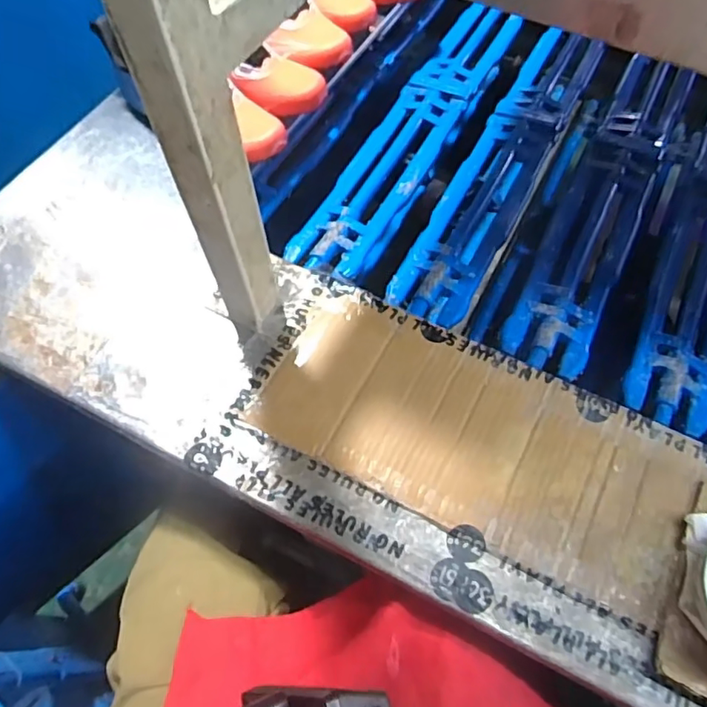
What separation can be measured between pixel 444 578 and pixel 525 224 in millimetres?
670

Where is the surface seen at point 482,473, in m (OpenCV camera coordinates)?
(0.117, 0.108, 0.488)

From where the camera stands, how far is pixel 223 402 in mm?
530

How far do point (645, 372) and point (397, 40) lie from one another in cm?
63.9

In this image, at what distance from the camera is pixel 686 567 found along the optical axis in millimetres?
432

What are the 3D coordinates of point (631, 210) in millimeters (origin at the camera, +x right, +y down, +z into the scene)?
(355, -182, 684)

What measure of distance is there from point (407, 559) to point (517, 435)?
0.493 ft

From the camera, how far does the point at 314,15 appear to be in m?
0.731

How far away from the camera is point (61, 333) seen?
57.6 centimetres

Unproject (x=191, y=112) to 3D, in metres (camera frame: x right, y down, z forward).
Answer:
(-0.097, -0.147, 0.347)

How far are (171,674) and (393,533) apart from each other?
24.0 centimetres

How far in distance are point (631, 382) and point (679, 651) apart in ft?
0.860

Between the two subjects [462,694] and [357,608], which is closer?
[462,694]

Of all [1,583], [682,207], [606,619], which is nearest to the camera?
[606,619]

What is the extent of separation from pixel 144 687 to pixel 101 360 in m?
0.303

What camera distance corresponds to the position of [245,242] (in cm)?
46.5

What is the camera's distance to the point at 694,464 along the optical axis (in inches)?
18.98

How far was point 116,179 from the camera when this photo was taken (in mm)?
676

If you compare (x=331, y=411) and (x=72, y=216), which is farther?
(x=72, y=216)

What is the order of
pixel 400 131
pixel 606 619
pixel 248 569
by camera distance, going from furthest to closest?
1. pixel 400 131
2. pixel 248 569
3. pixel 606 619

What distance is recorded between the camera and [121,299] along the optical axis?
1.947 ft

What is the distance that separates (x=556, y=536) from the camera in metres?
0.456

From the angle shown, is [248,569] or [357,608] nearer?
[357,608]
